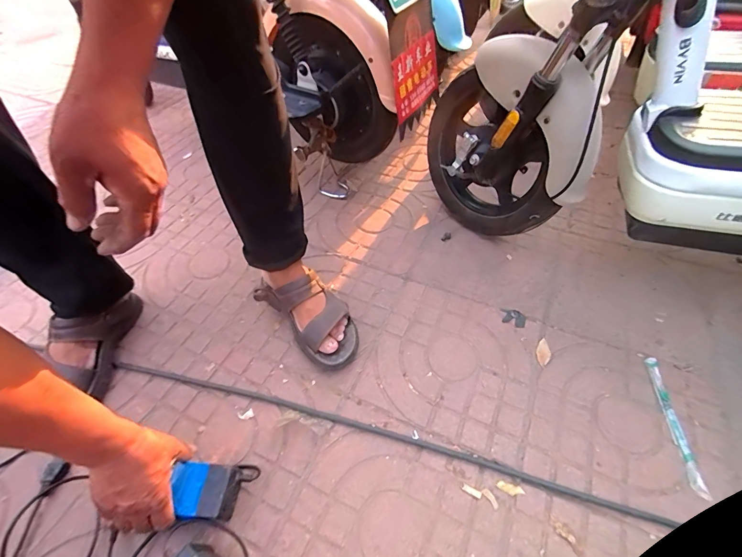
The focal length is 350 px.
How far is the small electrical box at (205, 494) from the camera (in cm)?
49.7
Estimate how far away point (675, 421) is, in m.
0.584
